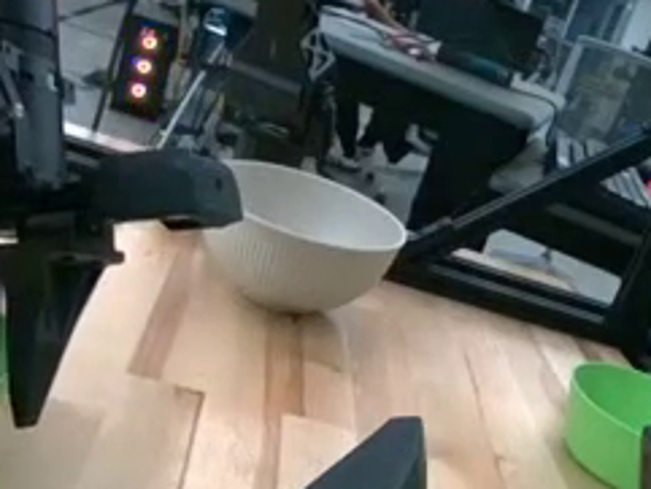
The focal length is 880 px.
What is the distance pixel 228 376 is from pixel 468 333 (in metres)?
0.264

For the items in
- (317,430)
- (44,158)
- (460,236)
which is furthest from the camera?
(460,236)

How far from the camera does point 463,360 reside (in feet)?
2.201

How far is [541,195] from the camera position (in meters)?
0.774

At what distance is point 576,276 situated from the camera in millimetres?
850

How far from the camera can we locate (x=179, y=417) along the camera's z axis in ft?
1.554

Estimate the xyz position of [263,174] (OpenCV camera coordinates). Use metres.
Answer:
(-0.044, -0.052, 0.680)

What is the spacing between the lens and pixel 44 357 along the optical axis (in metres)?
0.365

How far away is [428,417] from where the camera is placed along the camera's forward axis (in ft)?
1.853

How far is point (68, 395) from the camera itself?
18.19 inches

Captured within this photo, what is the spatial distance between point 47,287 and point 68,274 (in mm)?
10

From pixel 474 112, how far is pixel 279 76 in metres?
0.394

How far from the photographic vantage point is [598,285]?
84.0 centimetres

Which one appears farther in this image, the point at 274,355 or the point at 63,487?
the point at 274,355

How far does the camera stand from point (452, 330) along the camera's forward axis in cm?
72.0

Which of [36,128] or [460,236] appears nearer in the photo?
[36,128]

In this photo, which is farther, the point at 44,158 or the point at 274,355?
the point at 274,355

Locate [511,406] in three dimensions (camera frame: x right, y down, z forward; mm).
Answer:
(135, 117, 615)

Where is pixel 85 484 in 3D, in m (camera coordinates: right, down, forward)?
(-0.104, 0.106, 0.396)

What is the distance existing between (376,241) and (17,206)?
0.356 meters

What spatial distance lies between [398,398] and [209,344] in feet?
0.416

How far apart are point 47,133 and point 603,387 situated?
0.403m

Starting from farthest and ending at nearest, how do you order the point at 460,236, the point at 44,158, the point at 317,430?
the point at 460,236 → the point at 317,430 → the point at 44,158
